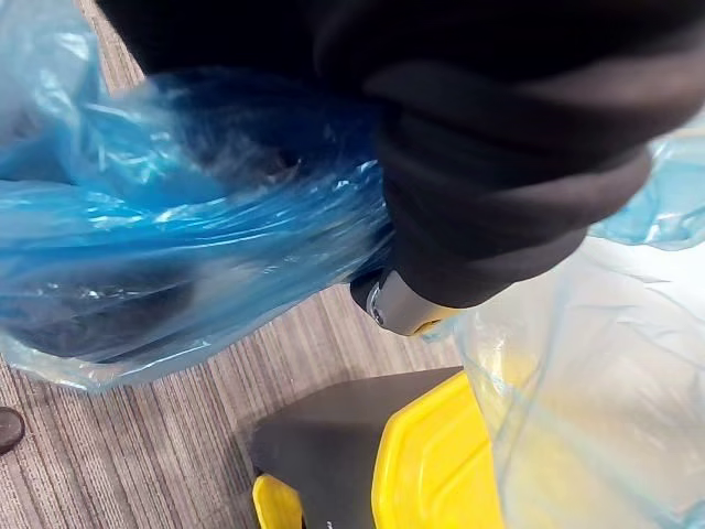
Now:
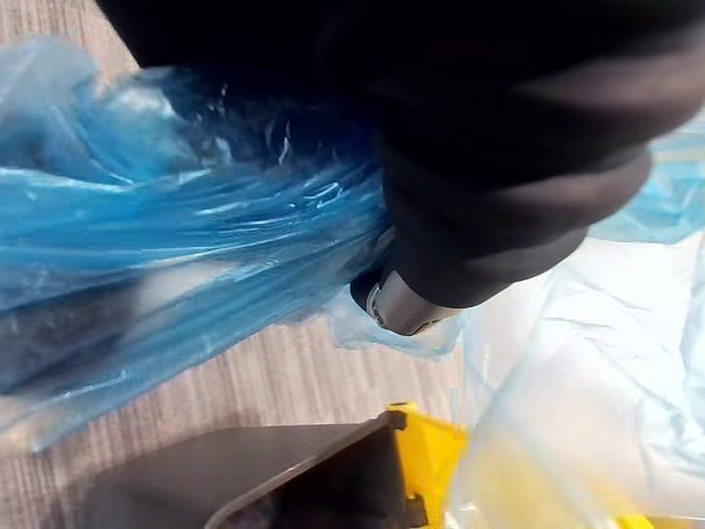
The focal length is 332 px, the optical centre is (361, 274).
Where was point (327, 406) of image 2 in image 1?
[419, 359]
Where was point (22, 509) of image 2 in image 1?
[214, 450]
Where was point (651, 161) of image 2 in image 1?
on the gripper
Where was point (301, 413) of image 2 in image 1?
[397, 366]
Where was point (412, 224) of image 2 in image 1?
on the gripper
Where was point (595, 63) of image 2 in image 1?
on the gripper
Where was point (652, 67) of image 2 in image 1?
on the gripper
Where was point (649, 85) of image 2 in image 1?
on the gripper
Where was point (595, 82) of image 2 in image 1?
on the gripper
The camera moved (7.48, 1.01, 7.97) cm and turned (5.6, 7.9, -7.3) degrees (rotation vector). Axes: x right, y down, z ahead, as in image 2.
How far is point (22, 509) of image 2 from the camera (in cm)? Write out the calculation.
Same point in image 1: (214, 450)
Lens distortion: too large to triangulate
Depth by eye ≈ 41.6 cm
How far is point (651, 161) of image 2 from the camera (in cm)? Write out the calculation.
Same point in image 1: it moves with the camera, so can't triangulate
Depth by eye ≈ 6.9 cm
